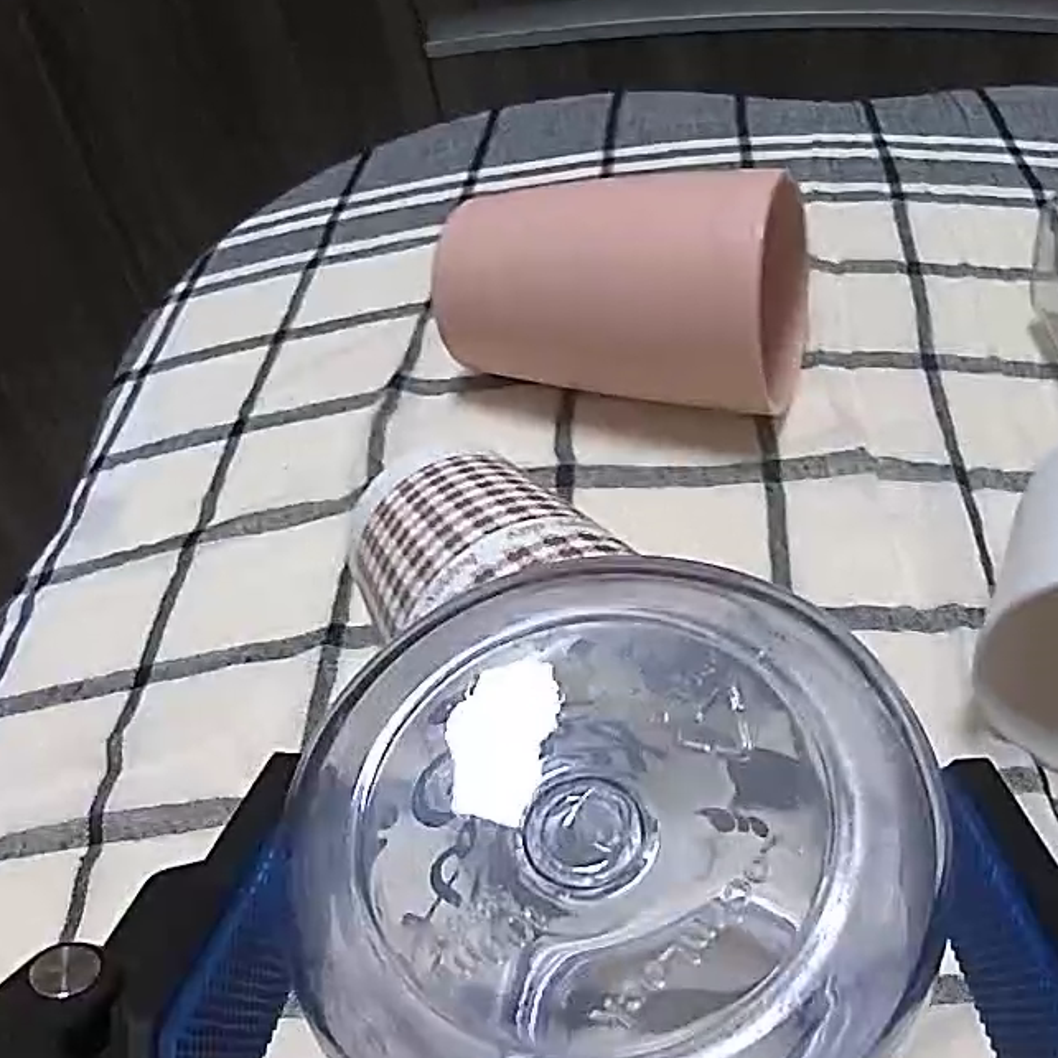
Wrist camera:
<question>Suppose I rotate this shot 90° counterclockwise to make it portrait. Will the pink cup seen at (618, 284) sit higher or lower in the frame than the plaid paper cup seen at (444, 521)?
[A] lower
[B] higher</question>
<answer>B</answer>
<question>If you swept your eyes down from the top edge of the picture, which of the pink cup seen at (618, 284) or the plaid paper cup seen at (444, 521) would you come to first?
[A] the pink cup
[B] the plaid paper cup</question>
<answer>A</answer>
